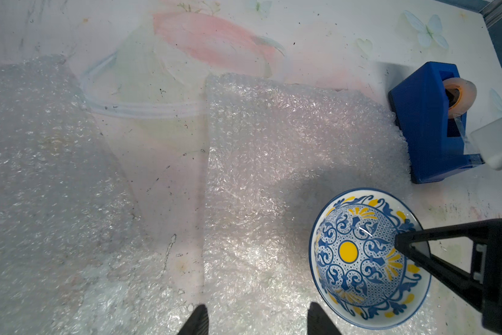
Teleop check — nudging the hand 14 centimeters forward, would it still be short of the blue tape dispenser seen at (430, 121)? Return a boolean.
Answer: true
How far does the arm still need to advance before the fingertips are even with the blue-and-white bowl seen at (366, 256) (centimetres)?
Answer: 11.1 centimeters
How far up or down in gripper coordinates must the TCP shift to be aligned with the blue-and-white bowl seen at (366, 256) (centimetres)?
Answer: down: 8.1 centimeters
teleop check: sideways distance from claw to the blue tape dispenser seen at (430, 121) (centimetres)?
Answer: right: 24.2 centimeters
